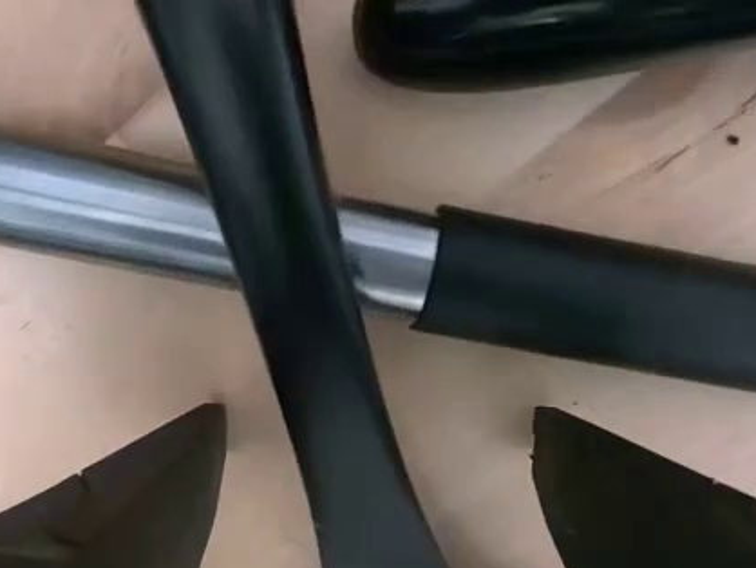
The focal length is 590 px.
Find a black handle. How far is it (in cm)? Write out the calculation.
Position in the image: (559, 292)
Opposite edges: (663, 374), (687, 255)
Size in pixels = √((687 − 663)² + (374 − 255)²) = 121 px
True size ≈ 1.8 cm
Depth = focal length × true size / size in pixels = 590 × 1.8 / 121 = 8.8 cm
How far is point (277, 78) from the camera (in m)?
0.07
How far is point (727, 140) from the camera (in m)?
0.09
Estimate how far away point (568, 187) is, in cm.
9.5
